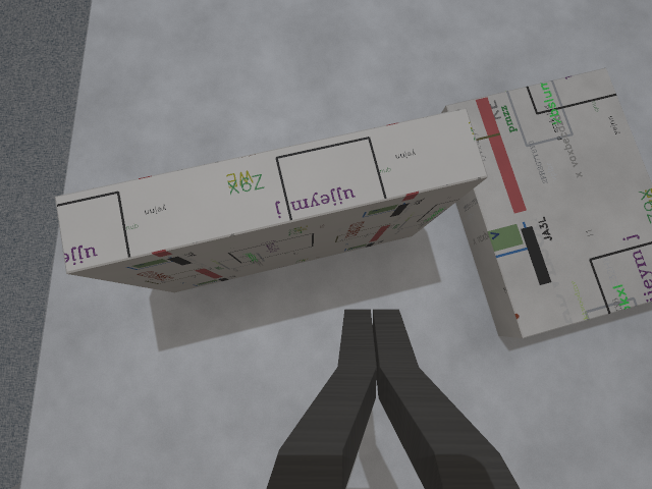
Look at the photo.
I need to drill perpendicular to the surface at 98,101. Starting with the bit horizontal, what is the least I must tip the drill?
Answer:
around 90°
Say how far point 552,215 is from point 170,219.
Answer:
around 28.0 cm
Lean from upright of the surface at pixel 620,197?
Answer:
around 90°
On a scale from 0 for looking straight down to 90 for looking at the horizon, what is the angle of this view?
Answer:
around 10°
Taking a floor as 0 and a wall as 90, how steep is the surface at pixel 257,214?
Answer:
around 0°
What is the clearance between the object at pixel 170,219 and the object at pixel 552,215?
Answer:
around 4.5 cm
